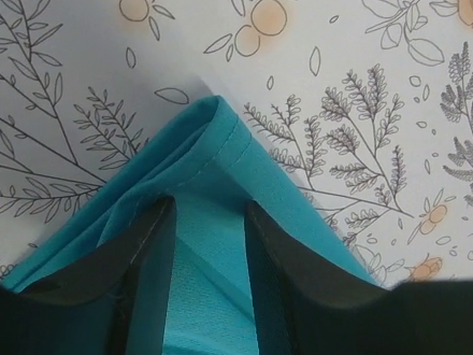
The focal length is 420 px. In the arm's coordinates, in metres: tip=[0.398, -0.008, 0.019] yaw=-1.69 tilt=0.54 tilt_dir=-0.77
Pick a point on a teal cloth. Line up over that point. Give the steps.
Teal cloth: at (204, 159)
Where the gripper would land: (202, 202)
Offset right in the picture ≈ 0.000 m
Offset up in the picture ≈ 0.019 m
Picture right, in the arm's axes = (cos(yaw), sin(yaw)) = (cos(-1.69), sin(-1.69)) = (-0.119, -0.993)
Picture up, in the arm's axes = (-sin(yaw), cos(yaw)) = (0.993, -0.119)
Move = offset right × picture right + offset up × picture up = 0.000 × (-0.119, -0.993) + 0.019 × (0.993, -0.119) = (0.019, -0.002) m
New position = tip + move = (0.398, -0.008) + (0.019, -0.002) = (0.417, -0.010) m
Length of the move = √(0.019² + (-0.002)²) = 0.019 m
Lined up to begin with (within 0.02 m)? 0.019 < 0.02, so yes
